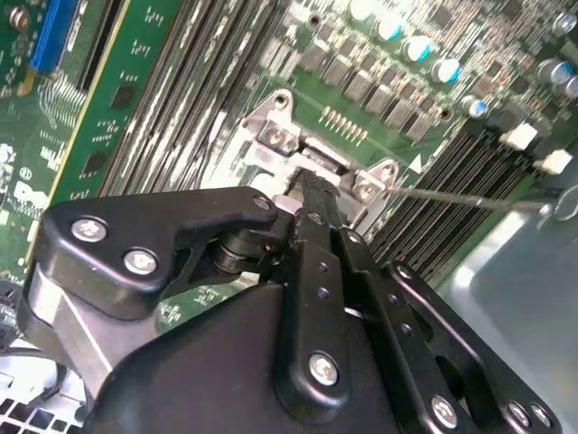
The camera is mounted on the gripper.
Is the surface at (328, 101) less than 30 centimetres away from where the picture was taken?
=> Yes
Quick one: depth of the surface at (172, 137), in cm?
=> Looks like 15.2 centimetres.
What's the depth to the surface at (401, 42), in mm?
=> 138 millimetres.
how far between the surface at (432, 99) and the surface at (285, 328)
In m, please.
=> I'd say 0.120 metres.
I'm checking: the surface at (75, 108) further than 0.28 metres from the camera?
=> No
